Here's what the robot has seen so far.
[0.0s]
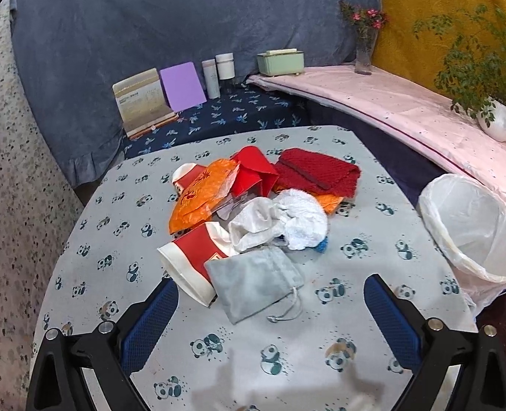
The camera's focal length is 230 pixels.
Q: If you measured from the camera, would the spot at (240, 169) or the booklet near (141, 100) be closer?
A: Looks like the spot at (240, 169).
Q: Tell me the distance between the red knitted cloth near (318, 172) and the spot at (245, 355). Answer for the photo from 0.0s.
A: I'd say 274 millimetres.
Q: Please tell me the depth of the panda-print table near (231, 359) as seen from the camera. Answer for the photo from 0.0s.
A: Roughly 197 millimetres from the viewpoint.
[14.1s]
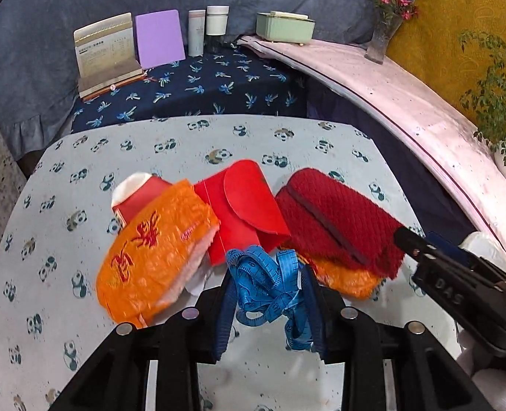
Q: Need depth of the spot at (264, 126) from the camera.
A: It's about 367 millimetres away.
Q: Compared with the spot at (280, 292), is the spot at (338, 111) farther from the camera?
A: yep
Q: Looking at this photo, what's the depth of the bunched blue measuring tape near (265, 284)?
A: Approximately 106 millimetres.
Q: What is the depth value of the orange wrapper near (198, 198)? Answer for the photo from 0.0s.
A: Looks like 297 millimetres.
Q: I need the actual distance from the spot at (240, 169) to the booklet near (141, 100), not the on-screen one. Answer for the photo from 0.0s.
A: Close to 765 millimetres.
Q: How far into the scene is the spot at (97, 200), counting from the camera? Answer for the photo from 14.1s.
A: Depth: 255 millimetres.
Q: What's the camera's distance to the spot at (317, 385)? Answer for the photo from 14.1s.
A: Estimated at 149 millimetres.
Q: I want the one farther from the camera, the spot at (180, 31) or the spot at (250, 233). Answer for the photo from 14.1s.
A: My answer is the spot at (180, 31).
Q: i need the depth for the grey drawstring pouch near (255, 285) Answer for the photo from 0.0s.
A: 245 millimetres.
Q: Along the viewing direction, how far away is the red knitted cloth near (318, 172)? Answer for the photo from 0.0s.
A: That's 342 millimetres.
